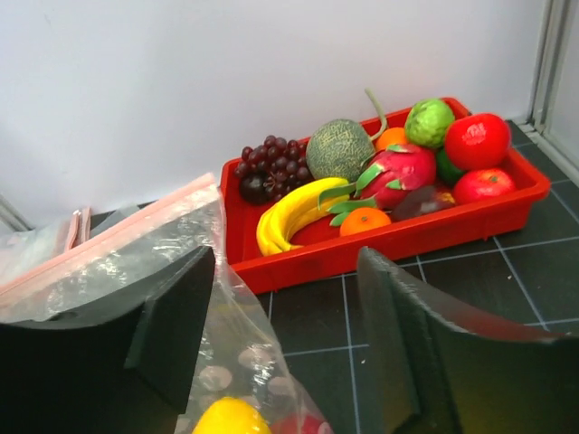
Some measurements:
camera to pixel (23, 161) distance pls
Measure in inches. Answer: 30 in
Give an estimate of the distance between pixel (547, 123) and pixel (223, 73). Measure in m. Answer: 0.60 m
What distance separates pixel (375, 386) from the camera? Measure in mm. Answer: 375 mm
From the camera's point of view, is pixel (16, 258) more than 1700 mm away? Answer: no
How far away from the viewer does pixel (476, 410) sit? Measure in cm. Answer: 6 cm
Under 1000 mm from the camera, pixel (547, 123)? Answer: yes
